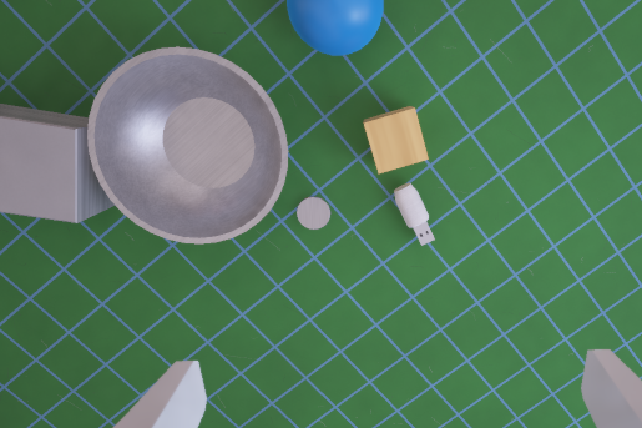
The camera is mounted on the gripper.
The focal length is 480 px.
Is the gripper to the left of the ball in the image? No.
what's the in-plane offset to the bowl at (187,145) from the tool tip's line For the TCP to aim directly at the bowl at (187,145), the required in-plane correction is 103 mm left and 10 mm up.
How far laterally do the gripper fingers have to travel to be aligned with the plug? Lining my fingers up with the plug takes a sideways move of 13 mm right.
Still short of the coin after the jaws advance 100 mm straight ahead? Yes.
